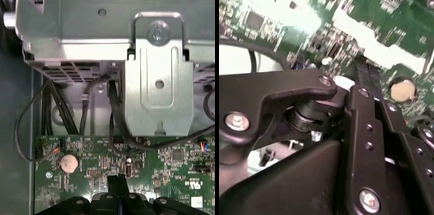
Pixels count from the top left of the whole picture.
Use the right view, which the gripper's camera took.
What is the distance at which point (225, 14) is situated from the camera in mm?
183

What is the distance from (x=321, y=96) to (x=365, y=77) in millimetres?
44

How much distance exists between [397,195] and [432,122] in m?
0.15

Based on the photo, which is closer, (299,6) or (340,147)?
(340,147)

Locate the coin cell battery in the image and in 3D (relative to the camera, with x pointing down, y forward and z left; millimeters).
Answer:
(401, 91), at (-13, 202, -60)

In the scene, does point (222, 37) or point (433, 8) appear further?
point (222, 37)

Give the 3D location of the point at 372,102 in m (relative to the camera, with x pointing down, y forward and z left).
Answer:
(-0.002, 0.115, -0.021)

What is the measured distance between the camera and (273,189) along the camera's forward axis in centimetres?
6.4

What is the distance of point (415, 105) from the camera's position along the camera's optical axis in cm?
21.5

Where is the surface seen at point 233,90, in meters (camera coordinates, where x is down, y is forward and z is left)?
(-0.005, 0.082, 0.029)

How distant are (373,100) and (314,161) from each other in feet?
0.17

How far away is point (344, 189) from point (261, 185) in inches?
0.80

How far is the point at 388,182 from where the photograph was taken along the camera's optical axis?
0.08 m

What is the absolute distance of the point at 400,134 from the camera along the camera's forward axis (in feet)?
0.33

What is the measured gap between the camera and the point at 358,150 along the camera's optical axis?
79 mm

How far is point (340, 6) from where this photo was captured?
0.17 metres

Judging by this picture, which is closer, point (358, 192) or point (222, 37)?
point (358, 192)

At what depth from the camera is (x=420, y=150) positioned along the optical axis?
0.311 feet
